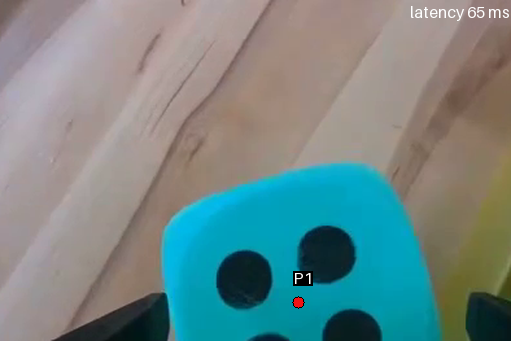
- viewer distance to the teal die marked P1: 12 cm
